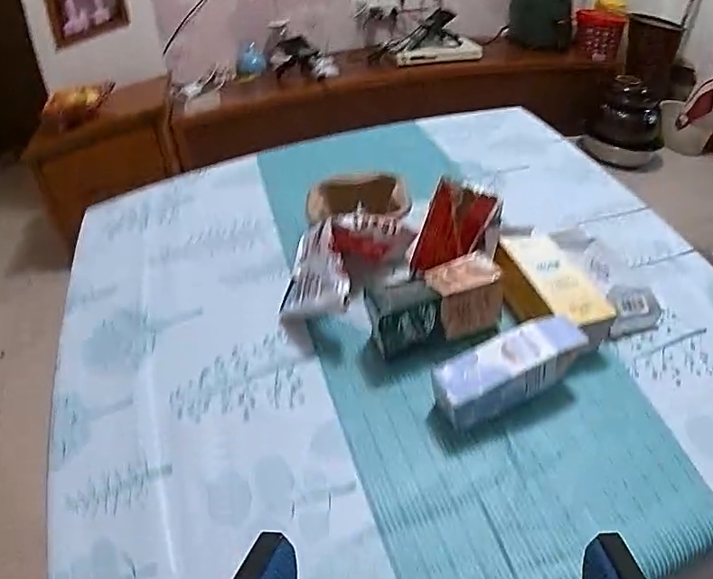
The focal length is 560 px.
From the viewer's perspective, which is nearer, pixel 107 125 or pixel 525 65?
pixel 107 125

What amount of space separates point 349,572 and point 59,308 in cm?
166.7

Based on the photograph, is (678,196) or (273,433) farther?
(678,196)

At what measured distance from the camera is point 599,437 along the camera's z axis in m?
0.36

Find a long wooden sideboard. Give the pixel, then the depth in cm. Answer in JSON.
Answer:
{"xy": [343, 98], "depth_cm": 183.4}

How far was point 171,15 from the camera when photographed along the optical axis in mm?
1838

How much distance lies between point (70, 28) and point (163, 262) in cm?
167.8

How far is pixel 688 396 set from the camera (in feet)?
1.23

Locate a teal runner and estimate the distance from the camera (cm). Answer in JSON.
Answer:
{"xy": [508, 505], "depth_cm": 32.6}

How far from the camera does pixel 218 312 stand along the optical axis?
498 millimetres

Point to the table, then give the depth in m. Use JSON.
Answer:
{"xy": [145, 370], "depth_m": 0.455}

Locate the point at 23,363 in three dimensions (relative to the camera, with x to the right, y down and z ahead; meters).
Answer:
(-1.024, 0.169, 1.473)

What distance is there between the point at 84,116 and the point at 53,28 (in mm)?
459

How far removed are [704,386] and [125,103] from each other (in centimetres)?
178.8

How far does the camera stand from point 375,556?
310 millimetres

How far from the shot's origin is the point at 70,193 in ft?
5.37

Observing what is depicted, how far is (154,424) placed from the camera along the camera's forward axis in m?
0.41

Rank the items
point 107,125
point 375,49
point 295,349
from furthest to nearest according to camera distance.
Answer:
point 375,49, point 107,125, point 295,349

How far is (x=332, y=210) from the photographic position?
1.884 ft

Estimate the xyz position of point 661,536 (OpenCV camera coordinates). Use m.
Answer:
(0.194, 0.152, 0.291)
